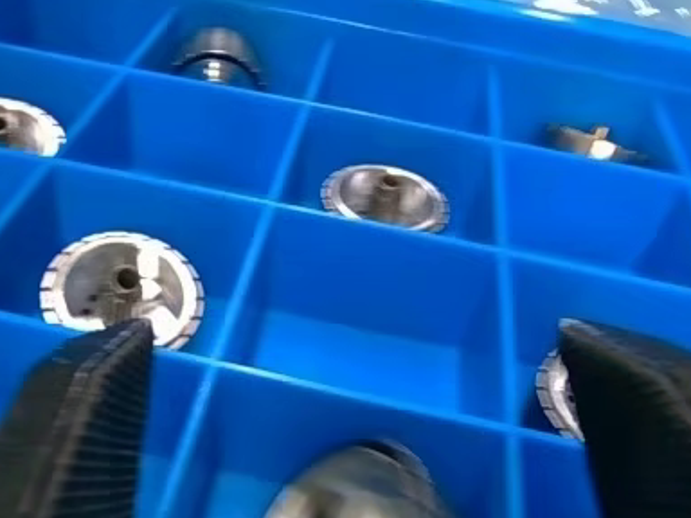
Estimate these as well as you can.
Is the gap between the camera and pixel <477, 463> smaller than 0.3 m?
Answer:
yes
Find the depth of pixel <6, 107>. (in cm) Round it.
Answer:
Approximately 18 cm.
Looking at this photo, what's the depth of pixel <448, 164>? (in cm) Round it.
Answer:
Roughly 20 cm from the viewpoint.
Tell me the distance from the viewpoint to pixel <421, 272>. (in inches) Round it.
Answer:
Somewhere near 7 in.
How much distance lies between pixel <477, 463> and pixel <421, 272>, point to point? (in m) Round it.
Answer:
Close to 0.05 m.
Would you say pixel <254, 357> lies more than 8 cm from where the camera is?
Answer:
yes
